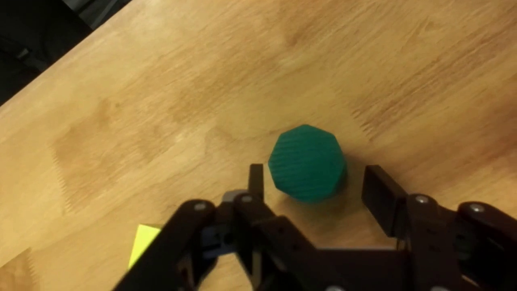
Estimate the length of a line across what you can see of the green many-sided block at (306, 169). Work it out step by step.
True size ≈ 3.7 cm
Endpoints: (294, 198), (323, 130)
Apparent size = √((323 − 294)² + (198 − 130)²) = 74 px
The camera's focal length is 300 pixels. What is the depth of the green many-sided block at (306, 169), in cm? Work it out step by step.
Distance from the camera = focal length × true size ÷ apparent size = 300 × 3.7 ÷ 74 = 15.0 cm
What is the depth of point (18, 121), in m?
0.279
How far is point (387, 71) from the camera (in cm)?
18.4
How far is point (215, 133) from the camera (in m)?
0.211
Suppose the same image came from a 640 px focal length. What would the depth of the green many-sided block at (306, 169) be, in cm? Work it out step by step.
Distance from the camera = focal length × true size ÷ apparent size = 640 × 3.7 ÷ 74 = 32.0 cm
